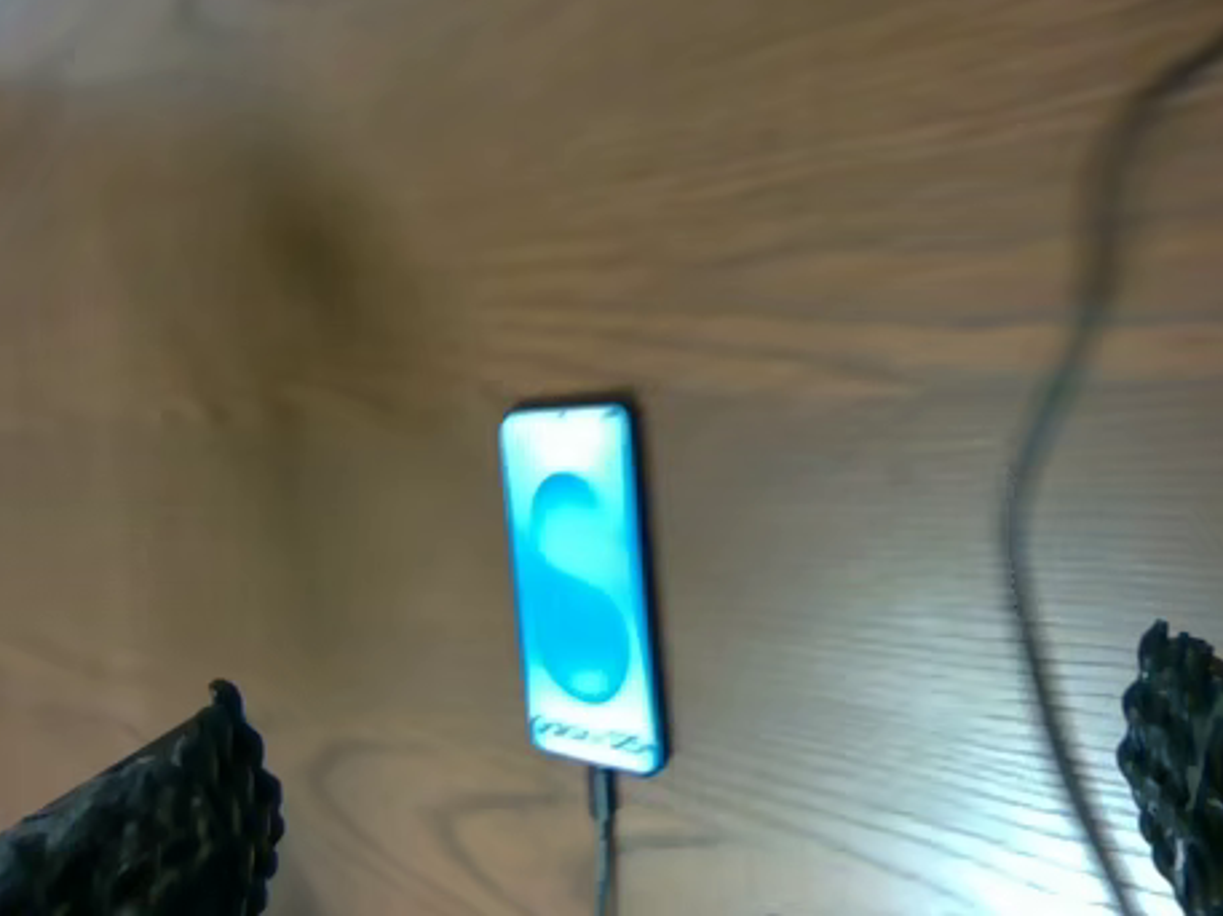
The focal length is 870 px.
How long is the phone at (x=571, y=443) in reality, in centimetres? My estimate is 15.9 centimeters.
